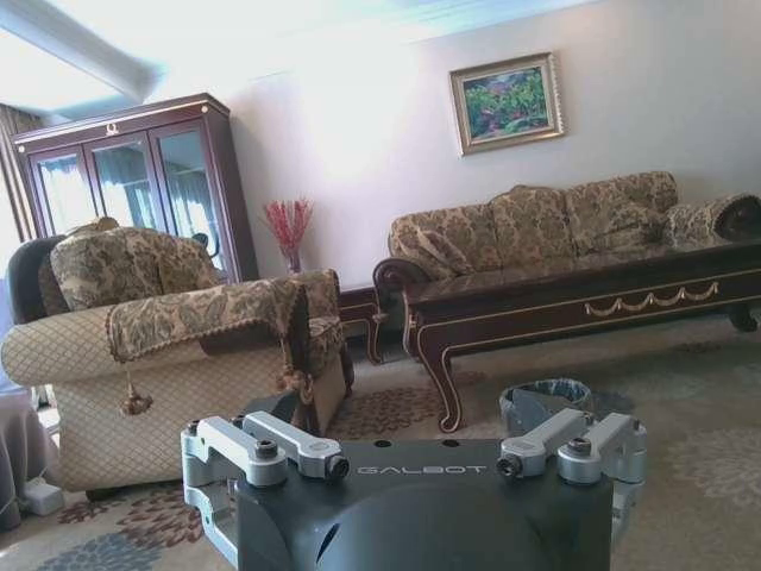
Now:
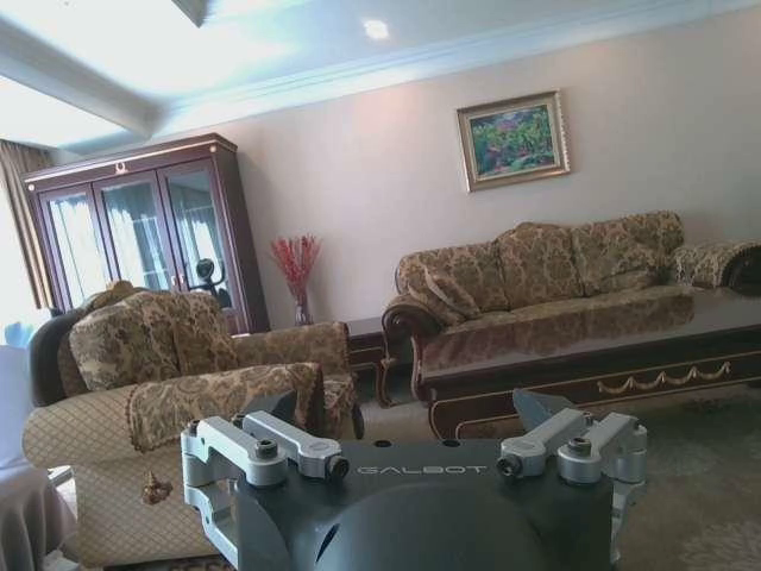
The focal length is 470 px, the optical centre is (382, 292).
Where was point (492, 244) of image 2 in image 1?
[485, 206]
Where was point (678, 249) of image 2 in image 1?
[672, 208]
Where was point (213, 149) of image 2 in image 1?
[204, 109]
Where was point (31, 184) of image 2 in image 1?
[21, 146]
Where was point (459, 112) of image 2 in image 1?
[452, 74]
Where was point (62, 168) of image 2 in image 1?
[53, 129]
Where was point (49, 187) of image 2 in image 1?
[39, 149]
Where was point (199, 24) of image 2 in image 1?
out of view
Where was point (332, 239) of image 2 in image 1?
[325, 204]
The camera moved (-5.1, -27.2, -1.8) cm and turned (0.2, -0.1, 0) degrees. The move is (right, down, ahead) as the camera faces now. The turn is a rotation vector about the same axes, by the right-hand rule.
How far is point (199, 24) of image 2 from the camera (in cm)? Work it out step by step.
Match in image 1: out of view, so can't triangulate
Estimated depth ≈ 271.9 cm
